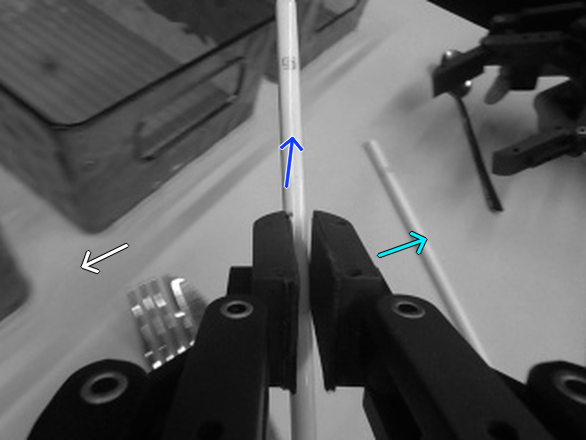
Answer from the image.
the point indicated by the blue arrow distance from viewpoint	0.118 meters.
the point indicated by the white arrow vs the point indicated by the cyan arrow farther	The point indicated by the cyan arrow.
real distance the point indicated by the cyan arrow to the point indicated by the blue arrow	0.169 meters.
